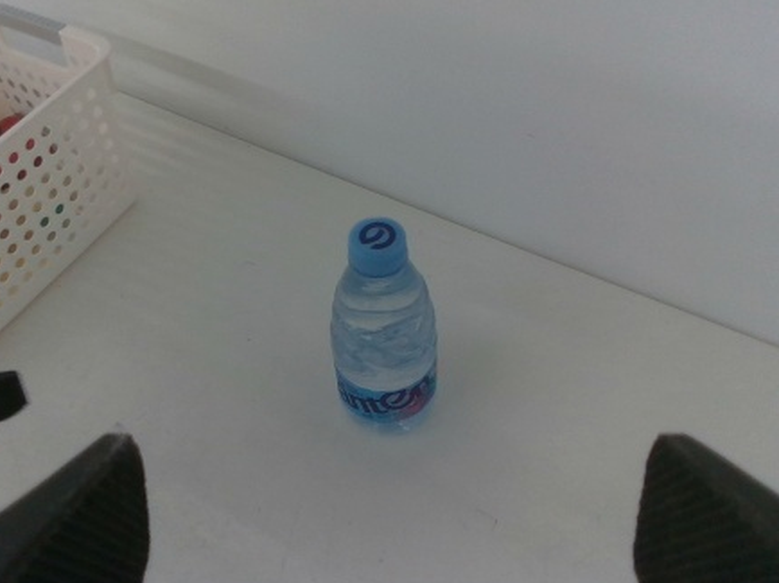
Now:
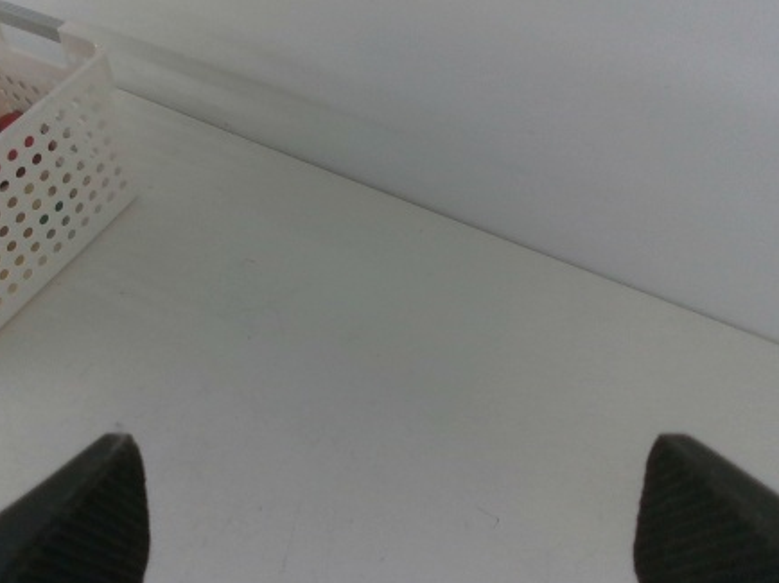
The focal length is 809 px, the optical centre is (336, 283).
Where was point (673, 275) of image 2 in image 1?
[672, 277]
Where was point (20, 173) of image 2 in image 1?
[21, 175]
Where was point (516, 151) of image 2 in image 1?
[514, 153]
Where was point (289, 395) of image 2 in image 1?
[289, 397]
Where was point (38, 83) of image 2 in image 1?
[39, 86]
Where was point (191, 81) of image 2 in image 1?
[191, 84]
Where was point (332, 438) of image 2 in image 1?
[332, 440]
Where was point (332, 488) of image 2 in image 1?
[332, 490]
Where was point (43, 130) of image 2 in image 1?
[45, 132]
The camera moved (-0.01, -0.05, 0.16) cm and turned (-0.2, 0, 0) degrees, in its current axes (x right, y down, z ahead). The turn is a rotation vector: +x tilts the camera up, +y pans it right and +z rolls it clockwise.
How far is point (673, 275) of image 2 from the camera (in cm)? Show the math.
Match in image 1: (672, 277)
Lens distortion: small
Without the rotation = (672, 277) rotated by (0.2, 0, 0) degrees = (672, 274)
Shift in x = 672 − 673 = -1 px, too small to triangulate
Estimated depth ≈ 58.4 cm
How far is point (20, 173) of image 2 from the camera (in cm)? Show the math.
Match in image 1: (21, 175)
Lens distortion: small
Without the rotation = (21, 175) rotated by (0.2, 0, 0) degrees = (21, 172)
Shift in x = 21 − 20 = 1 px, too small to triangulate
Estimated depth ≈ 55.9 cm
